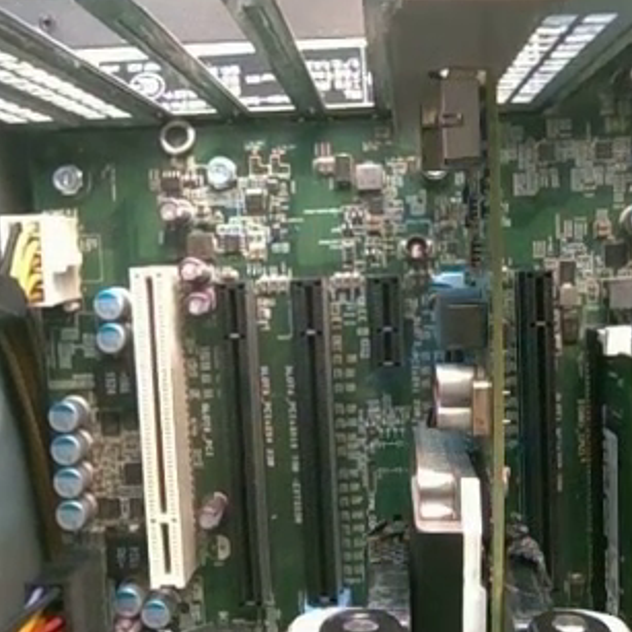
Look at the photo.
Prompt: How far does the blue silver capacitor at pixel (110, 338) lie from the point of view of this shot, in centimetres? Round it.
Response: 22

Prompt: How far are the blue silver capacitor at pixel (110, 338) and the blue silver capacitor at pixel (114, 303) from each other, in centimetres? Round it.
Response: 1

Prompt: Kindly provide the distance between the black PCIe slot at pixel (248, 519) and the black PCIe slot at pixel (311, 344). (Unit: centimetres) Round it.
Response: 5

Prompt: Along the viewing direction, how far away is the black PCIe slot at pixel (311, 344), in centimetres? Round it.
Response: 22

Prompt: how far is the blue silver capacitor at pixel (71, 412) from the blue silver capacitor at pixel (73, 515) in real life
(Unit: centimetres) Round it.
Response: 3

